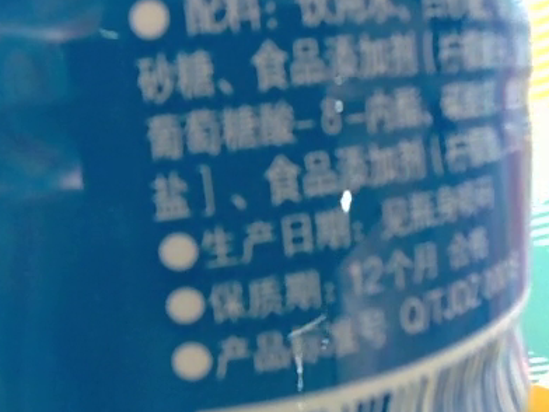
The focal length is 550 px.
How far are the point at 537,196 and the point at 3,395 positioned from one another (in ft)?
1.245

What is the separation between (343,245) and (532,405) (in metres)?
0.039

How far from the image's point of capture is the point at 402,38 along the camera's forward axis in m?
0.062

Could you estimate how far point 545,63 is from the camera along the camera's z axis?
0.332 m

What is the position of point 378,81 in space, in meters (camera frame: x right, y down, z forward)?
(0.011, -0.014, 0.061)

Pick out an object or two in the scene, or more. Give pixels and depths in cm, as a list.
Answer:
- blue-labelled plastic bottle [178, 192]: 5.4 cm

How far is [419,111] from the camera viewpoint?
6.3 centimetres

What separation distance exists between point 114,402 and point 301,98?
0.117 ft

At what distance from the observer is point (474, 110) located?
0.066 meters

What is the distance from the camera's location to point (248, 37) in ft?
0.181

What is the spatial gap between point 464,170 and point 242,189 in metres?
0.027

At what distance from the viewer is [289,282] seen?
5.7 cm

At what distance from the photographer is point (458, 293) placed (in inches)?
2.53

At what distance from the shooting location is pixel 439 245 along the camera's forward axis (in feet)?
0.208

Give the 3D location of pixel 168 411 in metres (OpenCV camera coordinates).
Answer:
(-0.010, 0.020, 0.054)
